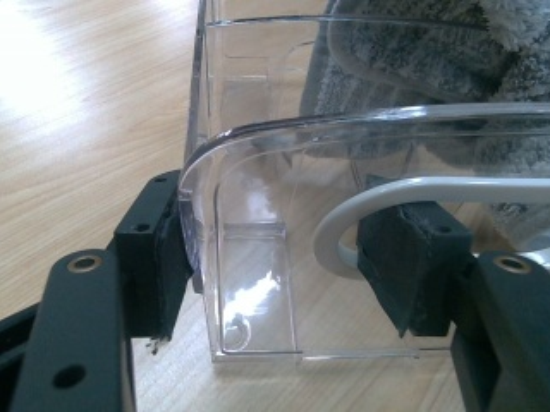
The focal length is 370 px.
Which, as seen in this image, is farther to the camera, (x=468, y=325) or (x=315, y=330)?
(x=315, y=330)

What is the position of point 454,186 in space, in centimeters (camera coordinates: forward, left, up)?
(8.9, -4.2, 0.5)

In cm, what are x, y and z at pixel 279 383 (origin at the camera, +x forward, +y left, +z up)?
(17.4, -0.2, -8.3)

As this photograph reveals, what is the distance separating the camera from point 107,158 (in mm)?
249

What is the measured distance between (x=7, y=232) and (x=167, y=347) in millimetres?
119

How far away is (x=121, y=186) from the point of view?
0.773 feet

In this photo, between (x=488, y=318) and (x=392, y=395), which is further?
(x=392, y=395)

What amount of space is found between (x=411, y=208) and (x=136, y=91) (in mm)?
269

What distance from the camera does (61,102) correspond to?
11.06 inches

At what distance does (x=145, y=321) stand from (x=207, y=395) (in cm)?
10.5

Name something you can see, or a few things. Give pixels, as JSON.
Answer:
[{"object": "clear bin", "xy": [258, 172]}]

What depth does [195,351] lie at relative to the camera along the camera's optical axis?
178 mm

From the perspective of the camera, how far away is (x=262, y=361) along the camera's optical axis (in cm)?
17.9

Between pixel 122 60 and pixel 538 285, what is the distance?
13.51 inches

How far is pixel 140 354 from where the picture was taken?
0.572ft

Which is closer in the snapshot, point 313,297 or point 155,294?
point 155,294

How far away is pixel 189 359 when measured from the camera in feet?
0.58

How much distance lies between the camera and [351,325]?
7.70 inches
